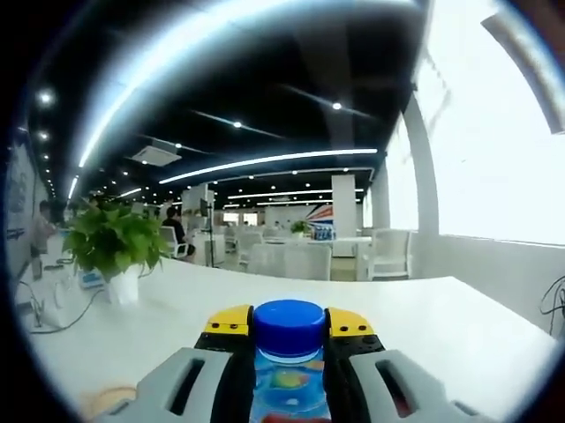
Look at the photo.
**Checking: how far is the blue cap at [289, 325] from my camera right now in meters? Return JSON.**
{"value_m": 0.08}

**How much further from the camera does the surface at [259, 127] appear to be than the white table at [424, 326] in meters? Return JSON.**
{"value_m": 2.71}

**the depth at the surface at [163, 164] in meters? Return JSON.**
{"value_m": 3.51}

**How far is the white table at [424, 326] located from the blue cap at [289, 325] in meters? Return JSON.**
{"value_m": 0.46}

**Please tell me the depth of the surface at [297, 330] as seen from the camera. Give it in meters. Return JSON.**
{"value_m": 0.08}

**distance from the surface at [259, 127] to the surface at [207, 257] in meters? Return JSON.**
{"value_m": 2.85}

**What distance is the surface at [229, 116] from the camera at in meters? Return JSON.**
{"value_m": 2.65}

